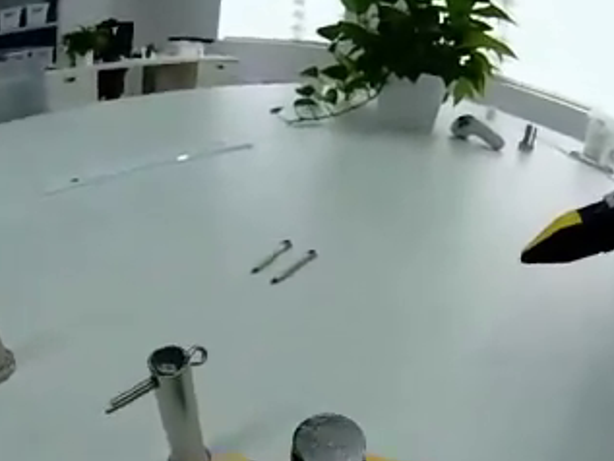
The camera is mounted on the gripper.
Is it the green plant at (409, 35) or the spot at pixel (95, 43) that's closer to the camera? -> Should be the green plant at (409, 35).
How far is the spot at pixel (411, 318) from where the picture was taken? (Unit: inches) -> 10.0 inches, roughly.
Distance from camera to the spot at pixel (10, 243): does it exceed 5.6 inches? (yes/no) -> Yes.
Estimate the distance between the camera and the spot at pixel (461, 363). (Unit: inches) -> The camera is 8.6 inches from the spot at pixel (461, 363).
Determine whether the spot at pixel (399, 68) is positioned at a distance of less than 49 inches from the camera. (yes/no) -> Yes.
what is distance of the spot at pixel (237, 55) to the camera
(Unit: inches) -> The camera is 144.0 inches from the spot at pixel (237, 55).
